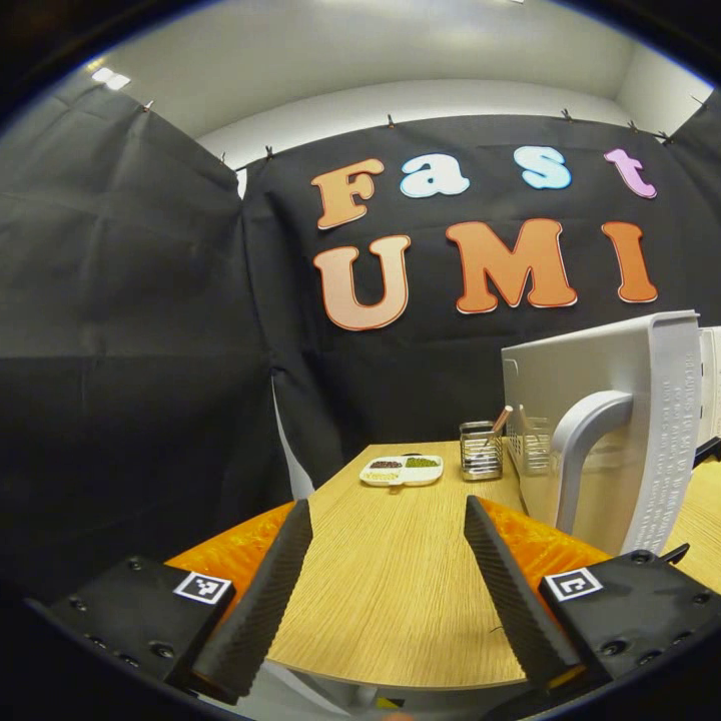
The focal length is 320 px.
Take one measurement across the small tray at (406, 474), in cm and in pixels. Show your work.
Actual span ~ 16.4 cm
Edges: (360, 471), (442, 469)
Span in the image = sqrt((442 - 360)**2 + (471 - 469)**2) = 82 px
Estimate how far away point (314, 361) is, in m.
1.04
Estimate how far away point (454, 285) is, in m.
0.88
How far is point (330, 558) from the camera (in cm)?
30.7
